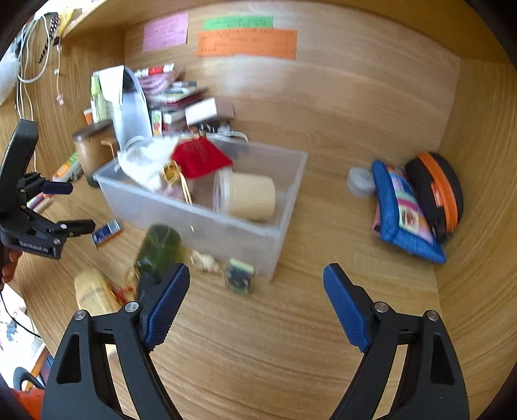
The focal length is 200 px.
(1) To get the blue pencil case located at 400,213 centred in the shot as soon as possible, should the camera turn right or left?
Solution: Right
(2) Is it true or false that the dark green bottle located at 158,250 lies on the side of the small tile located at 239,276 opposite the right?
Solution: True
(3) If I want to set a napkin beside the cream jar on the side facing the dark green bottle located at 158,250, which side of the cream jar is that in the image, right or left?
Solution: Left
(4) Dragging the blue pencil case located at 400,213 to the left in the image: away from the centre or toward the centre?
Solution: Toward the centre
